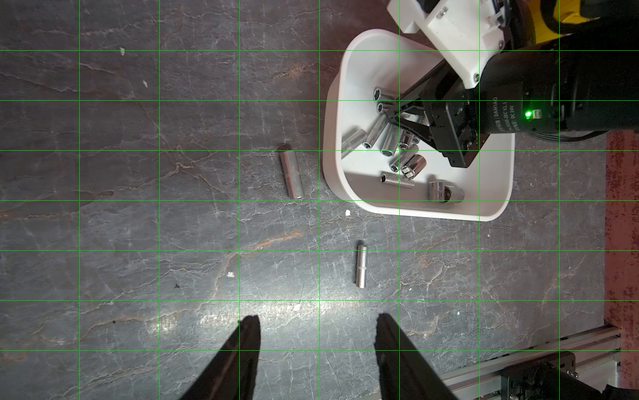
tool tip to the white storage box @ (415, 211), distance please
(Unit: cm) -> 16.4 cm.
